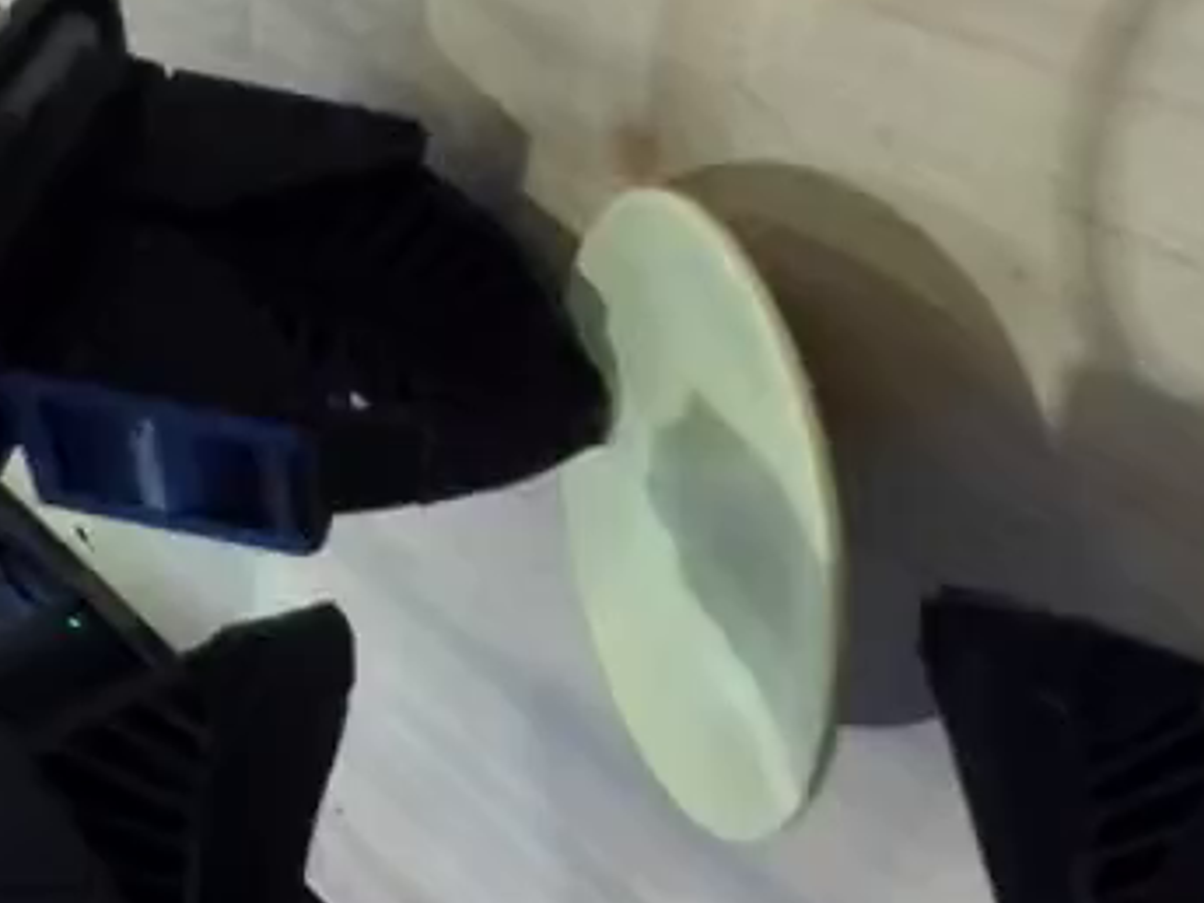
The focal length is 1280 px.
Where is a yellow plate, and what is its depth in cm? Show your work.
Location: (701, 502)
Edge pixels: (656, 189), (748, 837)
Size in the image = sqrt((748 - 656)^2 + (837 - 189)^2) = 654 px
True size: about 11.0 cm
Distance from the camera = focal length * true size / size in the image = 1280 * 11.0 / 654 = 21.5 cm
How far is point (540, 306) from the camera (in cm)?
25.3
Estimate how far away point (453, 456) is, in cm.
23.5
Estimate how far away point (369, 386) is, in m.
0.223
